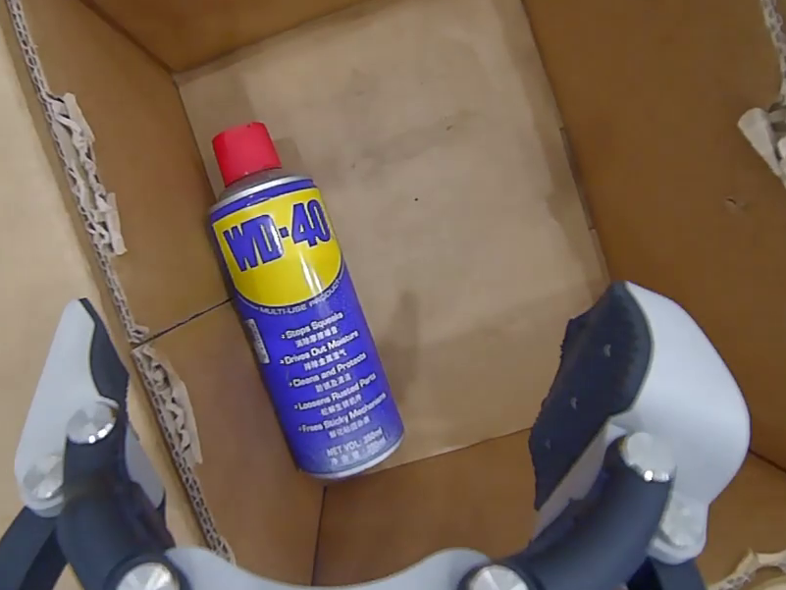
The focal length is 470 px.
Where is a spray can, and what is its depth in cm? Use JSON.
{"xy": [301, 308], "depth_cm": 23.9}
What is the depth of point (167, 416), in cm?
15.9
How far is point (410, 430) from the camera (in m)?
0.30
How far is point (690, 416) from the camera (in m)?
0.07
